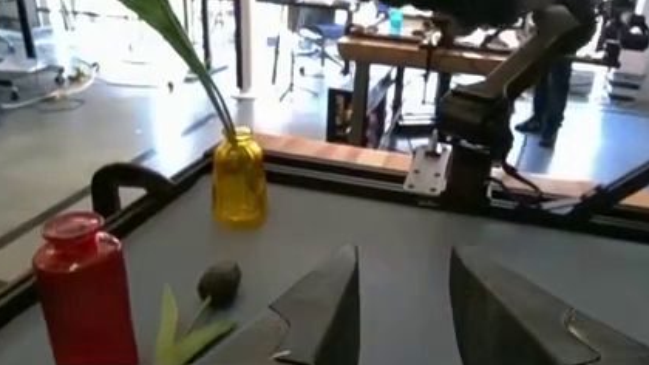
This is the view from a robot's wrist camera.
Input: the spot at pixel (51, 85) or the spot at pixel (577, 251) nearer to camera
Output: spot at pixel (577, 251)
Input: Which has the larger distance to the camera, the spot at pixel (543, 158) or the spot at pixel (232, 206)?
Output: spot at pixel (543, 158)
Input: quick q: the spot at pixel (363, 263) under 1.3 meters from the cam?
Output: yep
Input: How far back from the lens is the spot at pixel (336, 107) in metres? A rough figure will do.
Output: 2.7
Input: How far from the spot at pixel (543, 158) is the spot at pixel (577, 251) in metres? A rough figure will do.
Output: 2.9
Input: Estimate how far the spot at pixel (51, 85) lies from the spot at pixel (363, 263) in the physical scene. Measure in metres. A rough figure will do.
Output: 4.1
